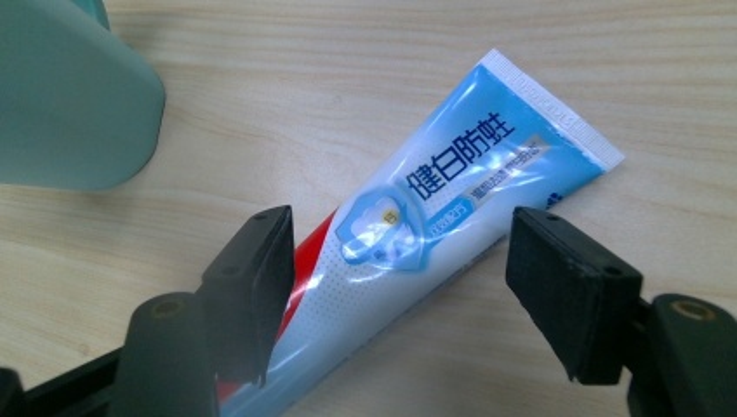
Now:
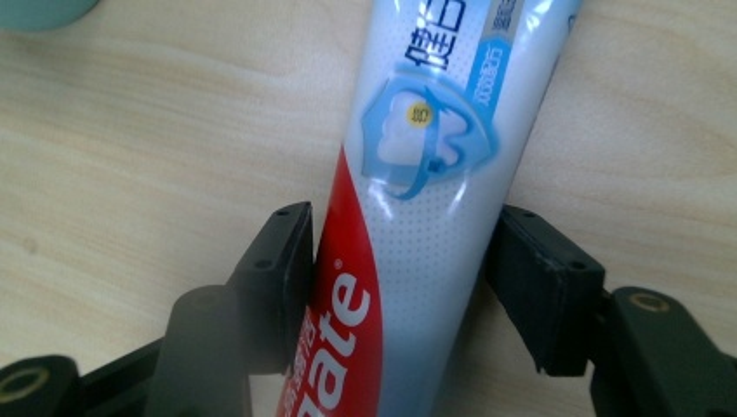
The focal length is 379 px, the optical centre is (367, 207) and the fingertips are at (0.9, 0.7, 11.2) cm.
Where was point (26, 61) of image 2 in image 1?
[94, 210]
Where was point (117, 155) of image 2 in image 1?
[151, 272]
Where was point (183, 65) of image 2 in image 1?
[200, 202]
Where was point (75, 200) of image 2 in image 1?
[120, 310]
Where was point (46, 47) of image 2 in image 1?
[107, 199]
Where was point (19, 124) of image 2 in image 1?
[85, 255]
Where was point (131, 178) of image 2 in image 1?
[161, 288]
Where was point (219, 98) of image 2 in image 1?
[224, 224]
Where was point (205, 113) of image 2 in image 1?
[215, 236]
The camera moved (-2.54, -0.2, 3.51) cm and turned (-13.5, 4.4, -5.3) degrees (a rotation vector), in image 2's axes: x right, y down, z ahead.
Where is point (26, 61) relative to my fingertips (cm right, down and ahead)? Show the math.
Match in image 1: (94, 210)
Lens distortion: small
Without the rotation = (94, 210) rotated by (13.5, -4.4, 5.3) degrees = (41, 87)
Disparity in y = 87 − 61 = 26 px
Pixels from centre = 87 − 207 = -120 px
Depth = (focal length × move down − pixels from centre × move ahead) ÷ disparity = (379 × (-0.2) − (-120) × 3.51) ÷ 26 = (-75.8 − (-421.2)) ÷ 26 = 345.4 ÷ 26 = 13.3 cm
Right of the camera ≈ -12.1 cm
Down from the camera ≈ -5.2 cm
From the fingertips = (right, down, depth) − fingertips = (-12.1, -5.2, 13.3) − (0.9, 0.7, 11.2) = (-13.0, -5.9, 2.1) cm
Would the fingertips close on that exact spot? no
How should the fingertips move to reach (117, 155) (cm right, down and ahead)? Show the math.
Match in image 1: (151, 272)
Lens distortion: small
Without the rotation = (151, 272) rotated by (13.5, -4.4, 5.3) degrees = (111, 161)
Disparity in x = 111 − 117 = -6 px, too small to triangulate
Depth by eye ≈ 12.7 cm
Right of the camera = (x − centre x) × depth ÷ focal length = (117 − 367) × 12.7 ÷ 379 = -8.4 cm
Down from the camera = (y − centre y) × depth ÷ focal length = (155 − 207) × 12.7 ÷ 379 = -1.7 cm
From the fingertips = (right, down, depth) − fingertips = (-8.4, -1.7, 12.7) − (0.9, 0.7, 11.2) = (-9.3, -2.4, 1.5) cm
Would the fingertips close on that exact spot? no
